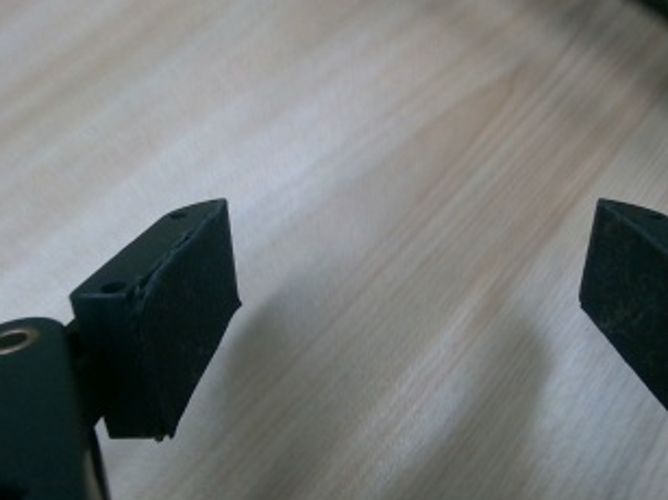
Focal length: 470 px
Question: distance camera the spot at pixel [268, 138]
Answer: It's about 132 millimeters away.

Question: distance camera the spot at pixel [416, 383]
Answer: It's about 105 millimeters away.

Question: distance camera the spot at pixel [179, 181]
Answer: It's about 127 millimeters away.

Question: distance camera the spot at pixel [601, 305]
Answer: It's about 91 millimeters away.

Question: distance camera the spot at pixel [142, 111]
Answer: It's about 136 millimeters away.

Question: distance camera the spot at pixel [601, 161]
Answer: It's about 128 millimeters away.

